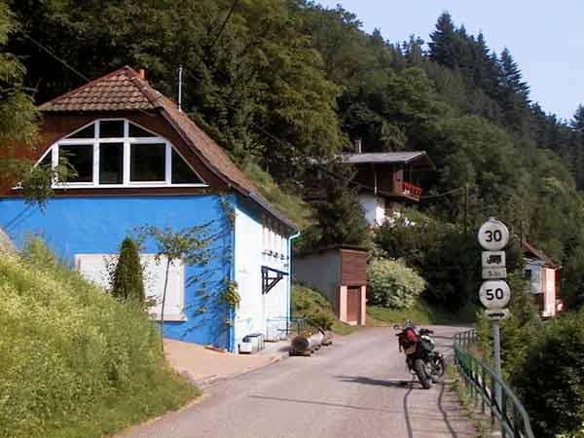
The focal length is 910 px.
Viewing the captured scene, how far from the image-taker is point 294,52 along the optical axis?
53.6 meters

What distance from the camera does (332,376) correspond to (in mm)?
20531

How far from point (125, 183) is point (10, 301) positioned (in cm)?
1425

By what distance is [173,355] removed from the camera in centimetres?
2206

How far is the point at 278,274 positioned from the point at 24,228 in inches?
377

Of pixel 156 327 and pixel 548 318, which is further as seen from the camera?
pixel 156 327

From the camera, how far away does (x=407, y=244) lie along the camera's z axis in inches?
2373

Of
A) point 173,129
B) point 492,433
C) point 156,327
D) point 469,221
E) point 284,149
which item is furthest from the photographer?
point 469,221

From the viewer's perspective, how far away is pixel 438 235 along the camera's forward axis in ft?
200

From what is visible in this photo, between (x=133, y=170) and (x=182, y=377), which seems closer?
(x=182, y=377)

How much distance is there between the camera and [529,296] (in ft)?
96.1

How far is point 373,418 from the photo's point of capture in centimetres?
1388

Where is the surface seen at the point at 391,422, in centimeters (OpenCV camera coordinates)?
(147, 301, 1345)

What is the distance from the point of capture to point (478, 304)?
64.2 metres

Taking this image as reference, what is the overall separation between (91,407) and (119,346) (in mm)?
1621

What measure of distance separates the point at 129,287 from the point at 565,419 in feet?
36.0

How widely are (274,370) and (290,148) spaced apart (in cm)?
3211

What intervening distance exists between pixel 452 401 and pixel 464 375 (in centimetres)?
127

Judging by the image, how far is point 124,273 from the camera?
20.1m

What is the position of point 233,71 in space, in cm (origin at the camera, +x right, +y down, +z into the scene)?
(-273, -683, 4216)

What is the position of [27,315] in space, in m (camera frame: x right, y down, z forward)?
(-3.48, 1.28, 12.01)

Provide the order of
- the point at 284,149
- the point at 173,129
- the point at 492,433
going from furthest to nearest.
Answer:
1. the point at 284,149
2. the point at 173,129
3. the point at 492,433

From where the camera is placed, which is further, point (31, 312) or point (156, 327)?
point (156, 327)
